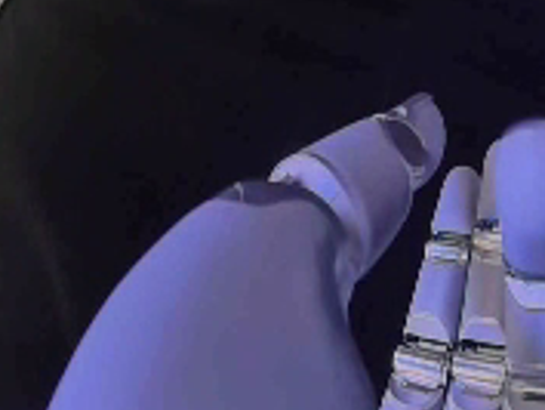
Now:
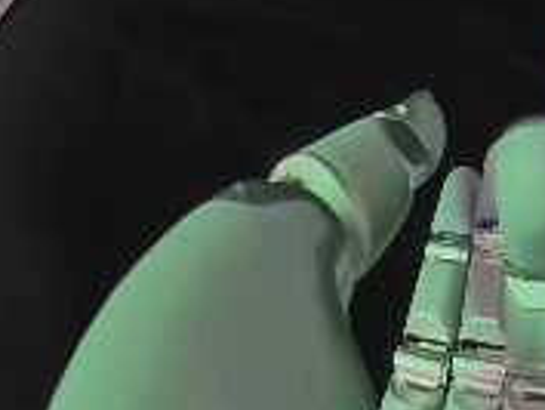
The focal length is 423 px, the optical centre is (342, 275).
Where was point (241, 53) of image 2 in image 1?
[251, 10]
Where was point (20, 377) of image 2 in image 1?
[44, 347]
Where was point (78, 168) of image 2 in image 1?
[92, 135]
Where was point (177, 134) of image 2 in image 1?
[190, 93]
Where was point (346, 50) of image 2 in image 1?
[356, 0]
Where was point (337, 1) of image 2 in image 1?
out of view
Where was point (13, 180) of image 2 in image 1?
[27, 155]
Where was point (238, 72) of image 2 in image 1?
[249, 28]
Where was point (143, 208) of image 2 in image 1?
[160, 168]
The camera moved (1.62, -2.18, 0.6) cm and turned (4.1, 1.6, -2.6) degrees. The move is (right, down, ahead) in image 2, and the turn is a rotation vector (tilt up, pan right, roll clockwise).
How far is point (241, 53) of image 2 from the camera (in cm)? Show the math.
Same point in image 1: (251, 10)
Lens distortion: too large to triangulate
Estimated depth ≈ 79.6 cm
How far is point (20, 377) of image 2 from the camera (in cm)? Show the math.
Same point in image 1: (44, 347)
Lens distortion: too large to triangulate
Estimated depth ≈ 61.9 cm
